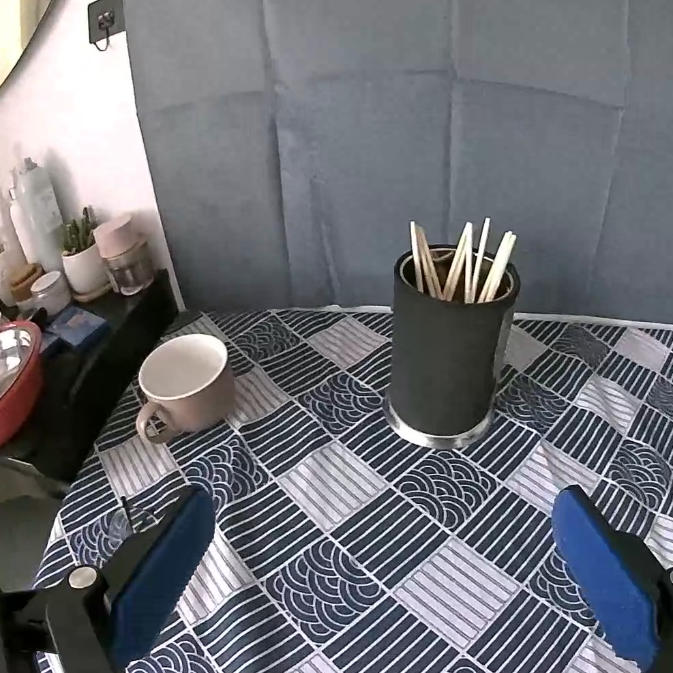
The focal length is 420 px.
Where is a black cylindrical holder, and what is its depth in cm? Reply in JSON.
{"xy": [449, 344], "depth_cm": 33.5}
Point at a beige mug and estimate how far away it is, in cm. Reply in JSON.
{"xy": [198, 363], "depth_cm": 42.9}
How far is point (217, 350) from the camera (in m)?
0.420
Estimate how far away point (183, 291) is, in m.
0.572
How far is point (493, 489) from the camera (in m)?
0.373
